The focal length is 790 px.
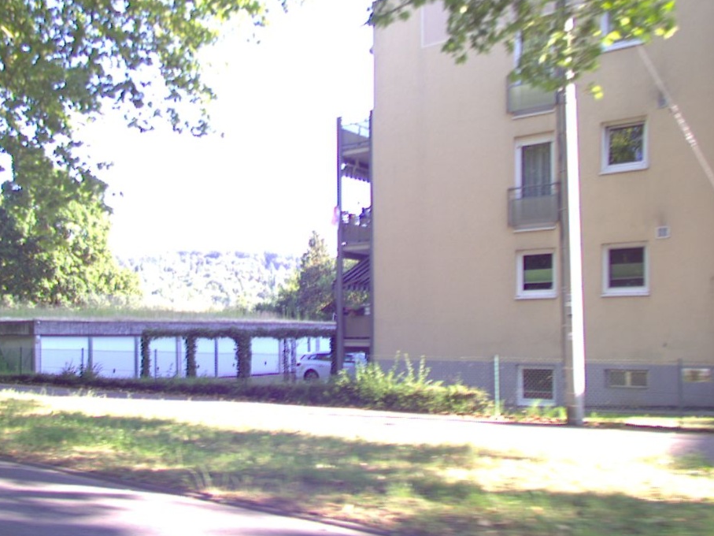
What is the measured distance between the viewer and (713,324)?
58.0ft

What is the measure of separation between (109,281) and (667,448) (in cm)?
5134

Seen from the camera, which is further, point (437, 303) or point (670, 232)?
point (437, 303)

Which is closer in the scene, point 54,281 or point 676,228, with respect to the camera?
point 676,228

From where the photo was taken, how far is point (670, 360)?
1804 centimetres

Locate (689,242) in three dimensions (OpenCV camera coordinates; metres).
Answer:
(6.98, -0.48, 18.02)

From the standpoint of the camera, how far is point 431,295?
21.1 m

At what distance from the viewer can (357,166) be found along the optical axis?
23.7 metres

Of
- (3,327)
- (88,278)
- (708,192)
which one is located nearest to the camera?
(708,192)

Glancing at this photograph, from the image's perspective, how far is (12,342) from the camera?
1225 inches

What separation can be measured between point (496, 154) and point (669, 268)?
485 centimetres

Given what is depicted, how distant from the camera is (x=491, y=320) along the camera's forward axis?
20.2 m

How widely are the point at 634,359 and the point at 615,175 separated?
13.3ft

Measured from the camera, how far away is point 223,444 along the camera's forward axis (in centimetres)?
906

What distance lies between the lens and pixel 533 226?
19.9 m

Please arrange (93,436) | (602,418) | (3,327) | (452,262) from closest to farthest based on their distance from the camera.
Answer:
(93,436) → (602,418) → (452,262) → (3,327)

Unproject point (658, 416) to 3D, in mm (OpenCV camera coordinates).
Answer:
(5529, 2717, 15430)

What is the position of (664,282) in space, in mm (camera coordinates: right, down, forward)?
(6562, 350, 18219)

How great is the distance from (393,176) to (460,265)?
3.11 m

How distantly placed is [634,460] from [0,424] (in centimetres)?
798

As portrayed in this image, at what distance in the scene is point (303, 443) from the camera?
9.39 metres

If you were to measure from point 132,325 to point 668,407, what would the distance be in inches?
944

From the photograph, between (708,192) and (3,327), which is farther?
(3,327)
